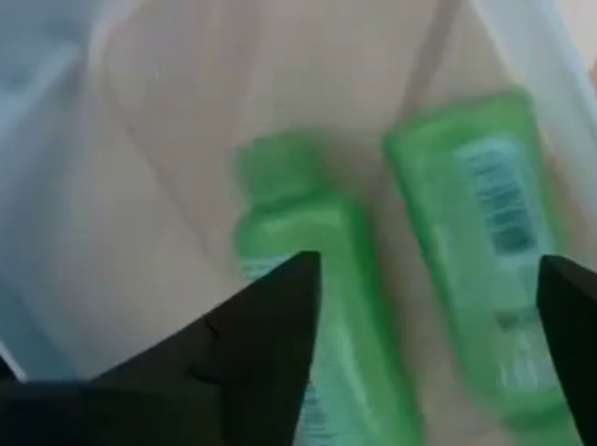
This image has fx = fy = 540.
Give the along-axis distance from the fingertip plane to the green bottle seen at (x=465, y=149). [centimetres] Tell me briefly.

The green bottle seen at (x=465, y=149) is 3.1cm ahead.

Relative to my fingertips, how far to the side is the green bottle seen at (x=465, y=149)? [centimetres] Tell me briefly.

For the green bottle seen at (x=465, y=149): 1.1cm right.

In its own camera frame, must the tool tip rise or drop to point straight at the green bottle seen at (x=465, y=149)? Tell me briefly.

It's up.

